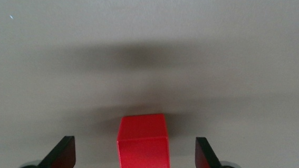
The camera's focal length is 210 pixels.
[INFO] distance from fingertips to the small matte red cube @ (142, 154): 1.4 in
